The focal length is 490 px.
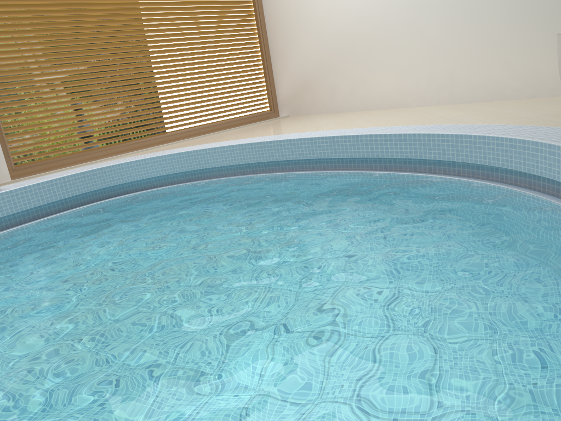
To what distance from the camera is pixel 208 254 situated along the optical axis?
109 inches

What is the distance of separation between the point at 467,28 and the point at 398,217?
3.74 meters

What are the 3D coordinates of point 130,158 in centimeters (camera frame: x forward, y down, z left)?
(499, -53, 154)

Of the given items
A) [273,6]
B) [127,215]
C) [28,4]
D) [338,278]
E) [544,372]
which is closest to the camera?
[544,372]

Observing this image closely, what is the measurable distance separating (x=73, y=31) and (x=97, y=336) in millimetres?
5168

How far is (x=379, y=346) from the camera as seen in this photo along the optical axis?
162 cm

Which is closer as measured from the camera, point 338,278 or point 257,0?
point 338,278

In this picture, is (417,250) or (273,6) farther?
(273,6)

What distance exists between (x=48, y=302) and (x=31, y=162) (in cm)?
387

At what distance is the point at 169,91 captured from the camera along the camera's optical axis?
273 inches

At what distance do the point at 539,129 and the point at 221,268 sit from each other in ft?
7.24

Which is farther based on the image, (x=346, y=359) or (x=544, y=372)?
(x=346, y=359)

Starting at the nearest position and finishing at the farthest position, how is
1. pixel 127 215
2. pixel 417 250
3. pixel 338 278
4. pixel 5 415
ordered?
pixel 5 415 → pixel 338 278 → pixel 417 250 → pixel 127 215

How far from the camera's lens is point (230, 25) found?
7.58 meters

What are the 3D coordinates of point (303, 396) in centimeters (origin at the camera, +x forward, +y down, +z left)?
(143, 55, -7)

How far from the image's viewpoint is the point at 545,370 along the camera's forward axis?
138cm

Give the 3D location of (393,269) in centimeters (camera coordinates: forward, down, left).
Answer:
(219, 27, -51)

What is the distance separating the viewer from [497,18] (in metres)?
5.34

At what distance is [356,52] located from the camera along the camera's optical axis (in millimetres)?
6741

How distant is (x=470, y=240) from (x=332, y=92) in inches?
205

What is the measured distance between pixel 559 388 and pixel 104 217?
11.8 feet

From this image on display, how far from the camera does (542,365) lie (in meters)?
1.40

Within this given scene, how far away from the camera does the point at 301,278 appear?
2255mm
